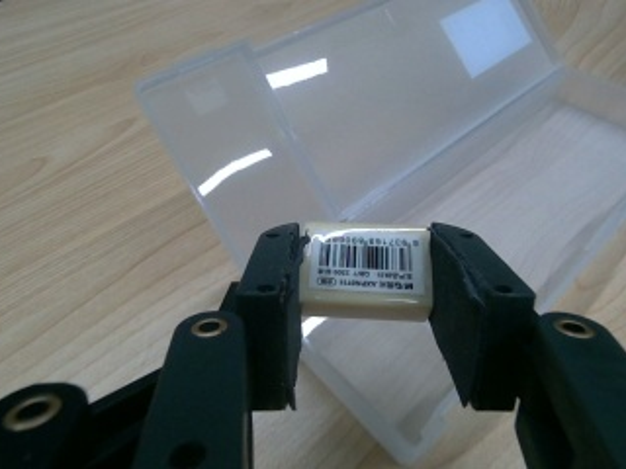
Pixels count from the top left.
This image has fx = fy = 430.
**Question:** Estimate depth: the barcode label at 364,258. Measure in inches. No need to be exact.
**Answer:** It's about 4 in away.

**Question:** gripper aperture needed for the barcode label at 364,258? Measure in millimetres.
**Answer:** Maybe 14 mm.

